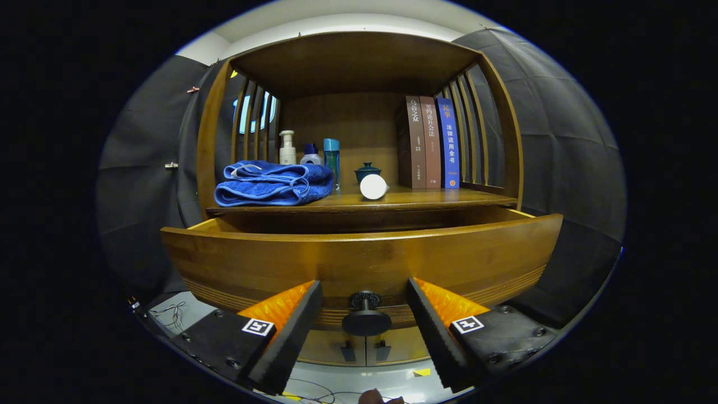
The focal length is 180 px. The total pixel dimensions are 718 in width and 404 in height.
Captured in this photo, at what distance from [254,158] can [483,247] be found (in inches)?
19.78

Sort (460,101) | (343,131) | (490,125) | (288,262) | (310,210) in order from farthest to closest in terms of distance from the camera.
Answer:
(490,125)
(343,131)
(460,101)
(310,210)
(288,262)

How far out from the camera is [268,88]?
374 millimetres

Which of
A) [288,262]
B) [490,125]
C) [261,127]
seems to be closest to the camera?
[288,262]

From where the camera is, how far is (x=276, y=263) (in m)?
0.135

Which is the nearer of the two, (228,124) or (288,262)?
(288,262)

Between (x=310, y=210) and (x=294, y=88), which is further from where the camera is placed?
(x=294, y=88)

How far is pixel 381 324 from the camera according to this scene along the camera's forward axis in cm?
10.3

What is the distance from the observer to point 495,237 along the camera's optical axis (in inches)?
5.43

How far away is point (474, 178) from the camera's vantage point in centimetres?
37.6

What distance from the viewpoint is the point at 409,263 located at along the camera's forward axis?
0.138 metres

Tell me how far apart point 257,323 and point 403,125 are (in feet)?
1.673

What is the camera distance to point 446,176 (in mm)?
405

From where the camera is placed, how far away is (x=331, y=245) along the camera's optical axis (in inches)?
5.22

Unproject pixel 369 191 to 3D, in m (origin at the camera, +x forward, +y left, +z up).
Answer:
(0.253, -0.008, 0.029)

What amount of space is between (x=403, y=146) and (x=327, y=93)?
1.121 feet

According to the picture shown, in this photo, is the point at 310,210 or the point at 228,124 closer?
the point at 310,210

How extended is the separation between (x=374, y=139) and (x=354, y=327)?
1.844ft

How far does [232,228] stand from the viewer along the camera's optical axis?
0.273 meters

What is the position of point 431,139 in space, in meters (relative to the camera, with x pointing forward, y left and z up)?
(0.388, -0.162, 0.189)

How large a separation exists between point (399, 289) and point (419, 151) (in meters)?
0.359

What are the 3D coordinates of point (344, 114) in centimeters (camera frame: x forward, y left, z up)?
(51.8, 6.1, 35.2)

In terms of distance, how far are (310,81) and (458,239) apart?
22.40 inches
